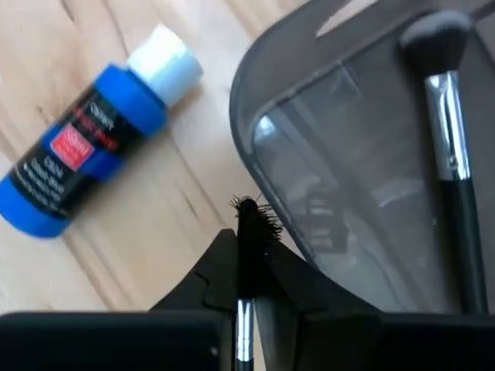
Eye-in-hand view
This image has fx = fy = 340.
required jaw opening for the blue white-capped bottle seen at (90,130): 1 in
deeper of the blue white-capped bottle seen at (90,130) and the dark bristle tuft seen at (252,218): the blue white-capped bottle
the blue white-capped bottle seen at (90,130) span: 4 in
